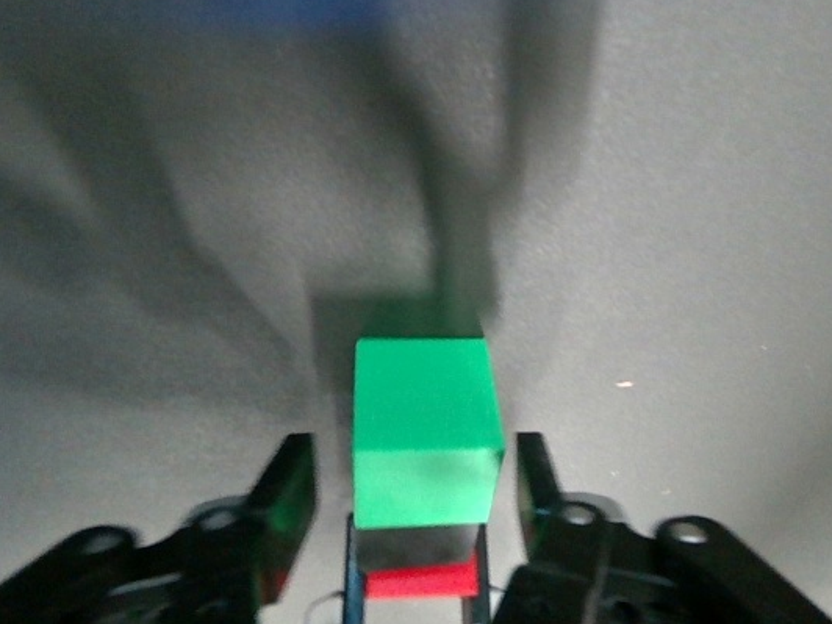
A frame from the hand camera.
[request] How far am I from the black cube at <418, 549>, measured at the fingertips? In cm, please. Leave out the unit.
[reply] 1.7
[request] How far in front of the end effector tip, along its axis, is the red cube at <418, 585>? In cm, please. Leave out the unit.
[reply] 0.6
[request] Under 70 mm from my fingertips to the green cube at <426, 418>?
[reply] Yep.
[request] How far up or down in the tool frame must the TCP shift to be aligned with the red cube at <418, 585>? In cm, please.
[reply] down: 3.1
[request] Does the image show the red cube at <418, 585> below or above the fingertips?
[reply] Below.
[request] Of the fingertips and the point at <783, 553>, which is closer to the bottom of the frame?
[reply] The point at <783, 553>.
